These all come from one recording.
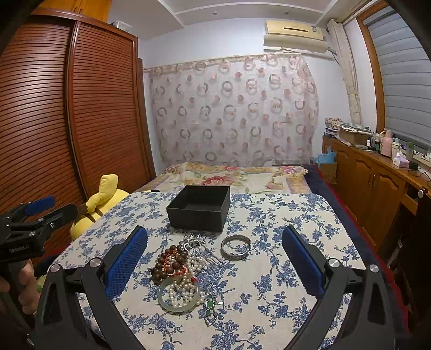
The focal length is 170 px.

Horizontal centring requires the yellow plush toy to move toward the right.
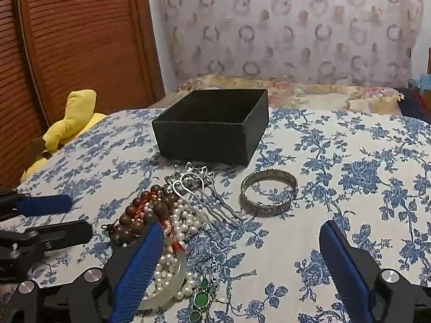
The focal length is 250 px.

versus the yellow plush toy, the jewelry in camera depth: closer
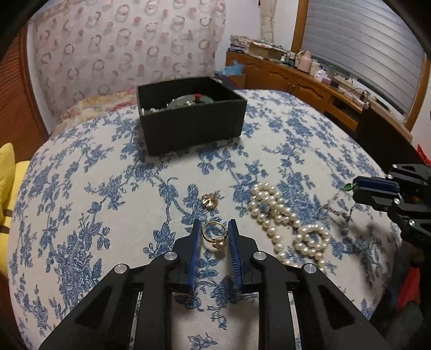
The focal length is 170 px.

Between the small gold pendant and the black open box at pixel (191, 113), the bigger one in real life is the black open box.
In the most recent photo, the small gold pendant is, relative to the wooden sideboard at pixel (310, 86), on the left.
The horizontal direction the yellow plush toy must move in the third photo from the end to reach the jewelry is right.
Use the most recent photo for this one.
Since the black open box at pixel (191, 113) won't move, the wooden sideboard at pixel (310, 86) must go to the left in the image to meet it.
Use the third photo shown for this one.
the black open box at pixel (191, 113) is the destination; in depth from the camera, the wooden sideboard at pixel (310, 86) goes closer
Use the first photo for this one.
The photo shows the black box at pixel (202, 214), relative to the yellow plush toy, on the right.
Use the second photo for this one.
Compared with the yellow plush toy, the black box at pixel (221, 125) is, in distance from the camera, closer.
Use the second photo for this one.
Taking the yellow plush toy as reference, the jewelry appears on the right side in the photo.
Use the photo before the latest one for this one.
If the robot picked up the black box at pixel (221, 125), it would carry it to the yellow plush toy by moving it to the left in the frame.
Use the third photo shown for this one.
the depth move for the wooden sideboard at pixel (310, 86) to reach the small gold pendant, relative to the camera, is closer
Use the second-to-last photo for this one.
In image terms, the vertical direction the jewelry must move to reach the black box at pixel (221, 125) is up.
